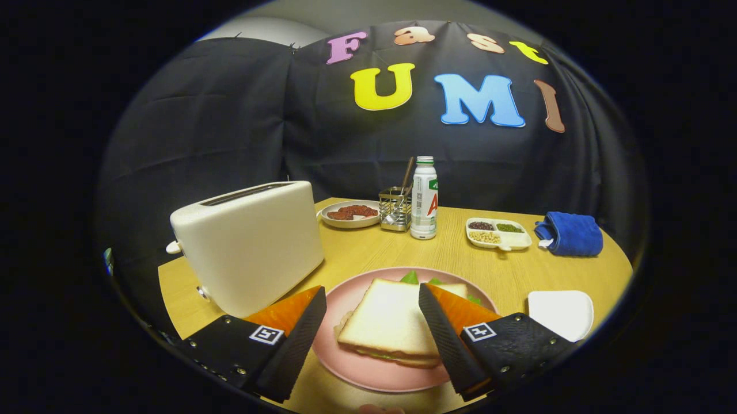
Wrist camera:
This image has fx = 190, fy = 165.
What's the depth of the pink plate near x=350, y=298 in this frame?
approx. 236 mm
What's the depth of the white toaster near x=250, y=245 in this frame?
approx. 184 mm
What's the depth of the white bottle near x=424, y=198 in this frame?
approx. 379 mm
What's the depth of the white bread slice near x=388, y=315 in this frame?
approx. 161 mm
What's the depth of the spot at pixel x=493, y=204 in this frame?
approx. 612 mm
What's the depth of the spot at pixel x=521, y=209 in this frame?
approx. 565 mm
